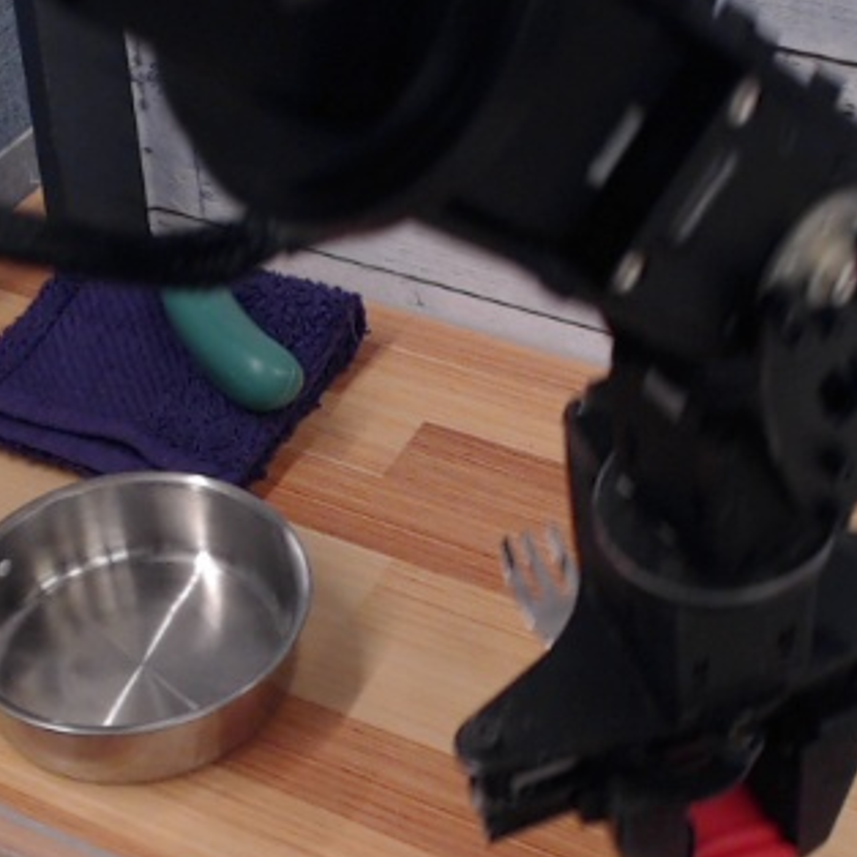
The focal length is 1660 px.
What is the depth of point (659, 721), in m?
0.301
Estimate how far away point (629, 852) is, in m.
0.324
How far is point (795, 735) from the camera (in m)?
0.320
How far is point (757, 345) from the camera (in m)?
0.216
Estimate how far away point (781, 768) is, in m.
0.345
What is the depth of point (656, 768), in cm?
31.6
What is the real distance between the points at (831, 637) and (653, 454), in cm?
6.9
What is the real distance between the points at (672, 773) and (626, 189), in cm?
15.0
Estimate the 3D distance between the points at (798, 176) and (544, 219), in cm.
3.4
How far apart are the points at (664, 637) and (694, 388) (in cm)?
5.5
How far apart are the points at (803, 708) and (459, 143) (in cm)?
19.4
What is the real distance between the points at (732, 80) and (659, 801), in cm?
16.1
